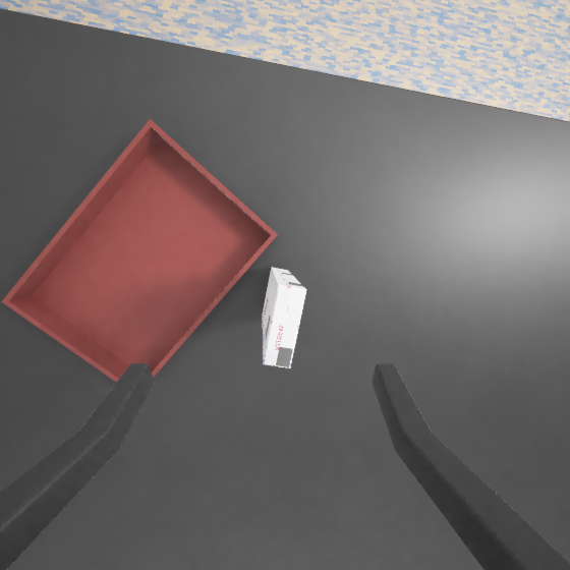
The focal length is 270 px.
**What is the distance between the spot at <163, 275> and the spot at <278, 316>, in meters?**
0.141 m.

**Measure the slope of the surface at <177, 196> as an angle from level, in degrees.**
0 degrees.

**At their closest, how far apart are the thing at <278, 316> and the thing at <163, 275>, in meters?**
0.015 m.

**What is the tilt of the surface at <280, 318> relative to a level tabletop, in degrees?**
0 degrees.

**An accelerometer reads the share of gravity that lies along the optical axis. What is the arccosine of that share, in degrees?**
10 degrees.

